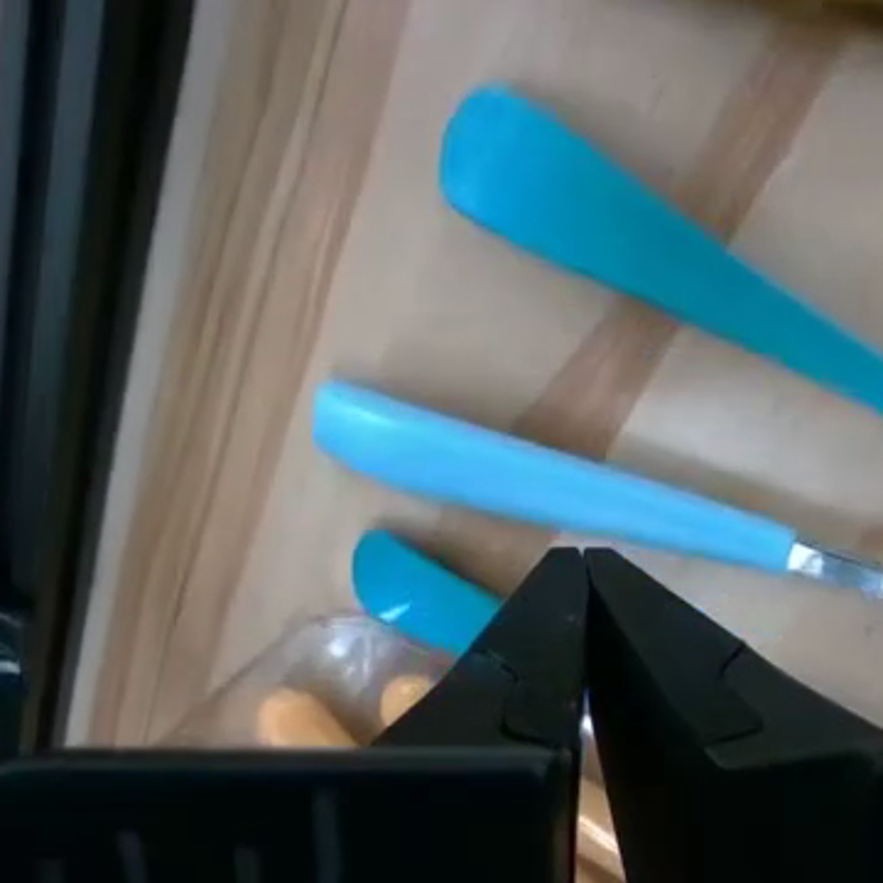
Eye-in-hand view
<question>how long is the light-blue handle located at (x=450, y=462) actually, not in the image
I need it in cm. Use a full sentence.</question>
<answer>Physically, the light-blue handle located at (x=450, y=462) is about 8.6 centimetres in length.</answer>
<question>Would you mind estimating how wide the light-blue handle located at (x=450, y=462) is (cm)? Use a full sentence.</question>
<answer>The width of the light-blue handle located at (x=450, y=462) is 1.3 centimetres.</answer>
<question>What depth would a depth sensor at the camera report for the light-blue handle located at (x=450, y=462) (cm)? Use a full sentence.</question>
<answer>The light-blue handle located at (x=450, y=462) appears at a camera distance of 13.9 centimetres.</answer>
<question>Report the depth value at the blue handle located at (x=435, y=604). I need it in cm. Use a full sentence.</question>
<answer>Measured from the camera, the blue handle located at (x=435, y=604) is 15.6 centimetres away.</answer>
